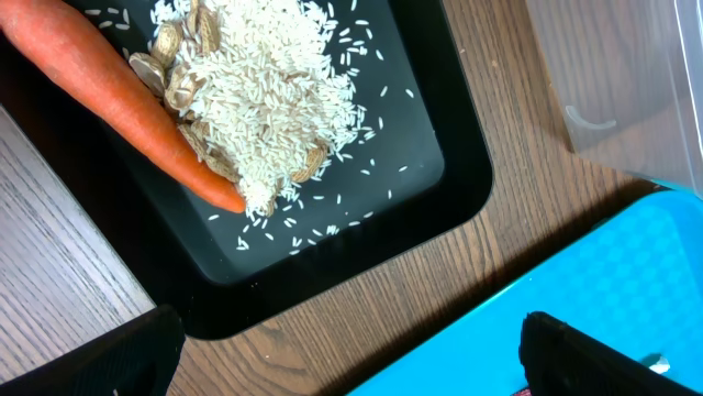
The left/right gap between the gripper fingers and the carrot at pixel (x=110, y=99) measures 11.0 centimetres left.
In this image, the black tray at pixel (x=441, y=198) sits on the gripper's right.
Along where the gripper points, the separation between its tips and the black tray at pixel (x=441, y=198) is 12.9 centimetres.
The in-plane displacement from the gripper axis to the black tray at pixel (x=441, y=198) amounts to 5.5 centimetres right and 2.5 centimetres down.
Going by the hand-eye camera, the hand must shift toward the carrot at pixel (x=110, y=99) up.
